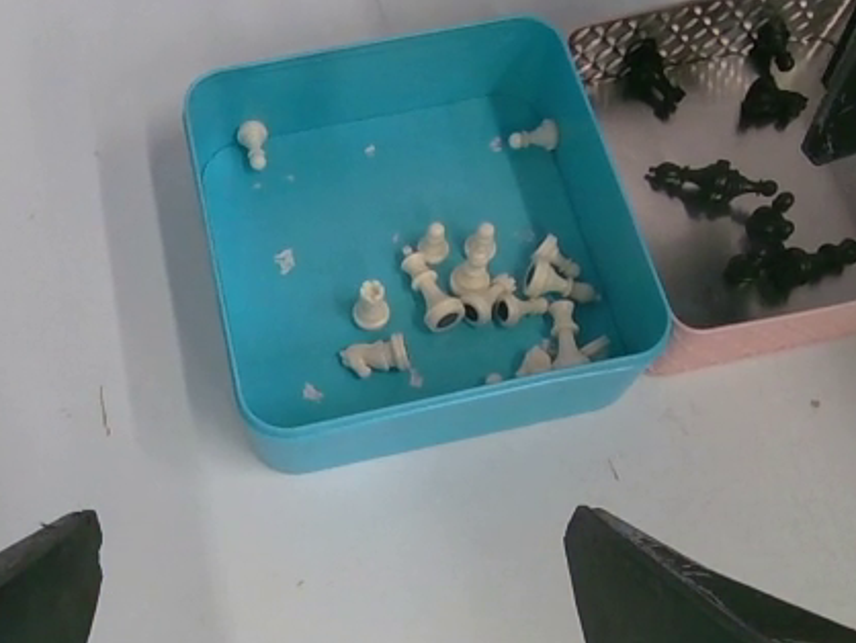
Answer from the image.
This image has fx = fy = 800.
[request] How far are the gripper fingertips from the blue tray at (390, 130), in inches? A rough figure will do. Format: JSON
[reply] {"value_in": 13}
